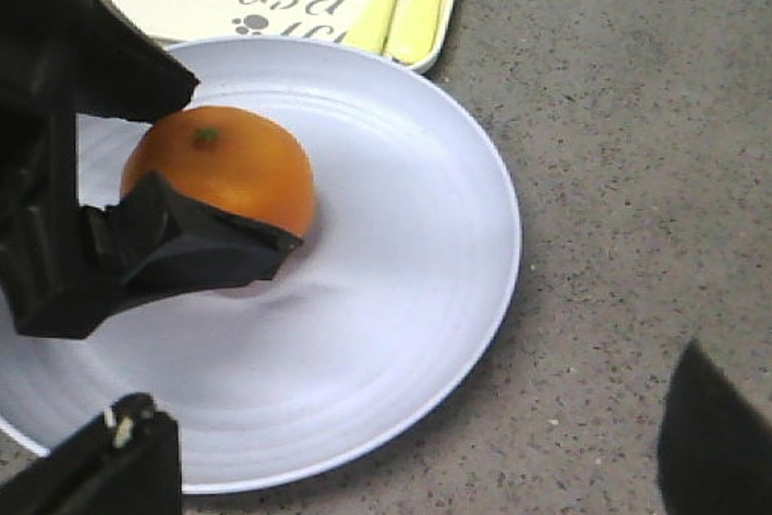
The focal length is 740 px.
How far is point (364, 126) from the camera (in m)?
0.362
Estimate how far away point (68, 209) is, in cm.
19.9
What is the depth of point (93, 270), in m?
0.202
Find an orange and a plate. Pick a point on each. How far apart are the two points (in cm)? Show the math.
Orange: at (224, 156), depth ≈ 27.4 cm
Plate: at (285, 376), depth ≈ 28.8 cm
Difference in the image plane ≈ 8.6 cm
Depth difference = 28.8 - 27.4 = 1.4 cm
Distance = √(difference in the image plane² + depth difference²) = √(8.6² + 1.4²) = 8.7 cm
